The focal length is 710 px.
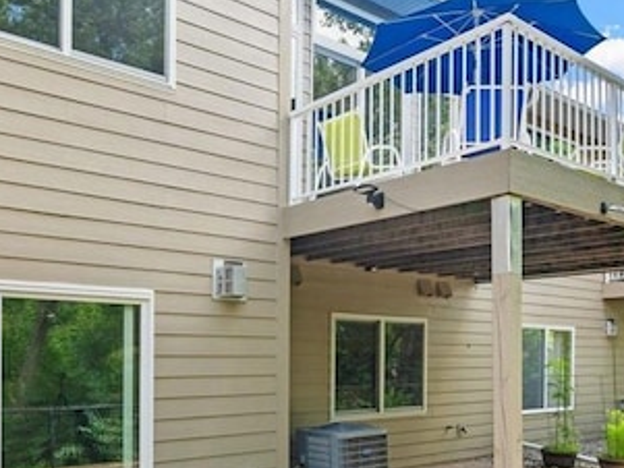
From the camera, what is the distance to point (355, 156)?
5.92 metres

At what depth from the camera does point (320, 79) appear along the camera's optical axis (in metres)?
8.53

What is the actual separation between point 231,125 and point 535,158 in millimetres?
2583

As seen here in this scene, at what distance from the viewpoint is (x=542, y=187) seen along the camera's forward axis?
189 inches

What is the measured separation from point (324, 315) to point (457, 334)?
2636 millimetres

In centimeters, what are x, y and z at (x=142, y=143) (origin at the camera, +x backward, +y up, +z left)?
(-543, 70, 132)

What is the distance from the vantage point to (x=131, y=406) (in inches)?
208

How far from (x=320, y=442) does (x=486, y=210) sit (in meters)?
3.10

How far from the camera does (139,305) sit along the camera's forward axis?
5.37m

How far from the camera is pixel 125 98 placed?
535cm

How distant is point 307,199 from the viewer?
20.5 feet

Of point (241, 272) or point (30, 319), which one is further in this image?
point (241, 272)

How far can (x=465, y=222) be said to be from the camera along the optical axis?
5792mm

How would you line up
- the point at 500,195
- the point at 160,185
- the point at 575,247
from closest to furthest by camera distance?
the point at 500,195 → the point at 160,185 → the point at 575,247

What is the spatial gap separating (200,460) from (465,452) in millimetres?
5461

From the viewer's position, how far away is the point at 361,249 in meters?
7.20

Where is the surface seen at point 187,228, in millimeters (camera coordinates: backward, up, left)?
(-5688, 43, 1011)

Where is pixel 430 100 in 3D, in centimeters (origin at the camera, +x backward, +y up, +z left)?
(-601, 113, -100)

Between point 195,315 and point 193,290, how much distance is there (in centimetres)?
20

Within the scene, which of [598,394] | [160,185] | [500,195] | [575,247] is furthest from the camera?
[598,394]

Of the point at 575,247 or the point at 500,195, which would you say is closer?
the point at 500,195

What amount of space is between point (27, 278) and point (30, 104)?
1.20 metres

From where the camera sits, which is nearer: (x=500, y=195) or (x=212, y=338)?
(x=500, y=195)
